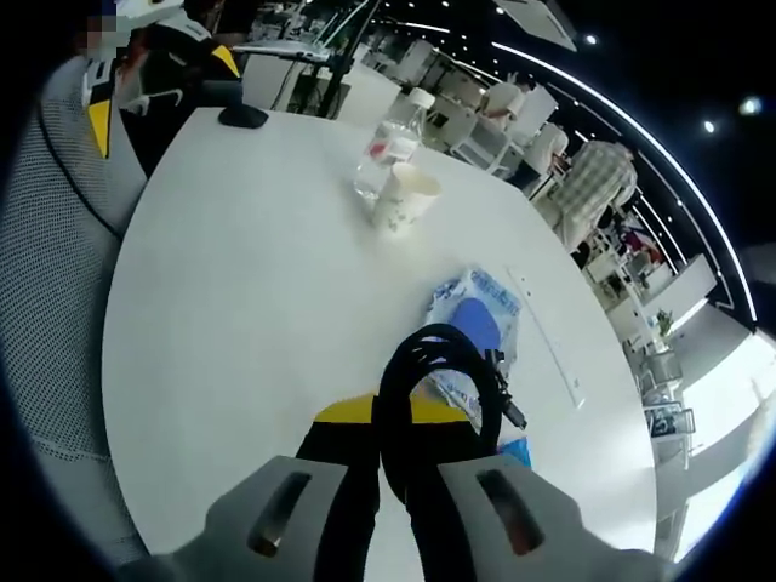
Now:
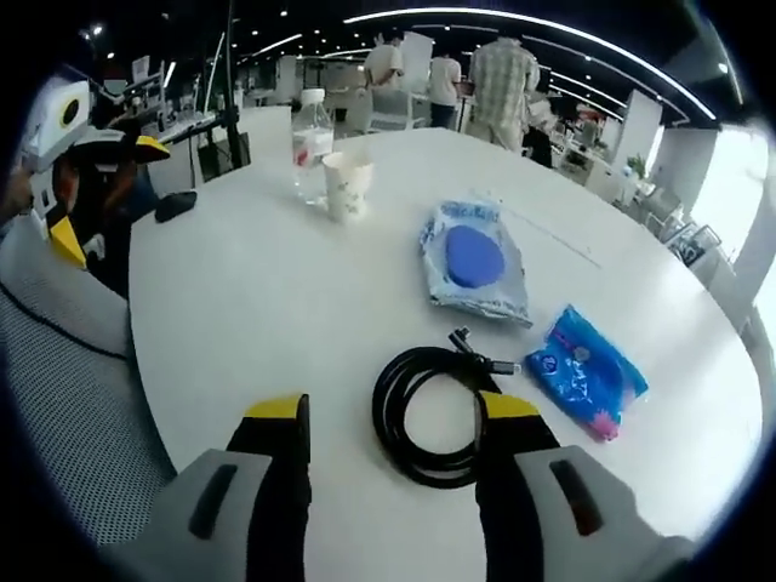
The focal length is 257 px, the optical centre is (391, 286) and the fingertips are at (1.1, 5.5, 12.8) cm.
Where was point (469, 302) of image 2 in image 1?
[440, 383]
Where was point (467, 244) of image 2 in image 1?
[473, 322]
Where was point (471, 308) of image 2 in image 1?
[439, 390]
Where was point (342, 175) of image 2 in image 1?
[401, 191]
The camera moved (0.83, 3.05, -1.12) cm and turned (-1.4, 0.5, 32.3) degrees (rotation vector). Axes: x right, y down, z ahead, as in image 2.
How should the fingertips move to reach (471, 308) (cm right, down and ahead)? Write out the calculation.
Same point in image 1: (439, 390)
Lens distortion: too large to triangulate
Depth ≈ 22.6 cm
Right of the camera ≈ 7.3 cm
Down from the camera ≈ 2.0 cm
From the fingertips = (right, down, depth) - fingertips = (7.3, 2.0, 22.6) - (1.1, 5.5, 12.8) = (6.2, -3.5, 9.8) cm
Between the fingers? no
